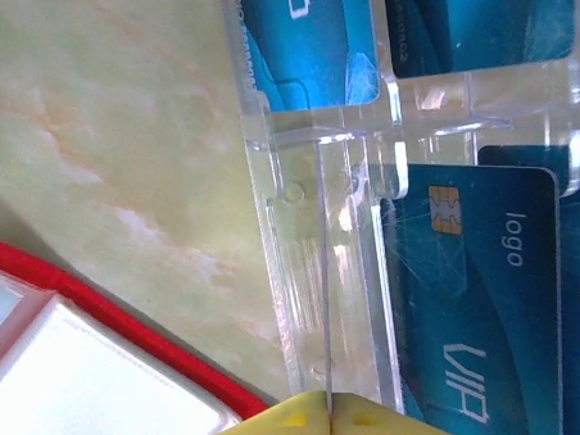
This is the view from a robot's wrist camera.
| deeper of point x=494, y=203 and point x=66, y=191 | point x=66, y=191 |
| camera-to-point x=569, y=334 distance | 10.0 cm |
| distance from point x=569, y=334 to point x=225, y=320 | 10.3 cm |
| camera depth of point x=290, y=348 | 16.9 cm |
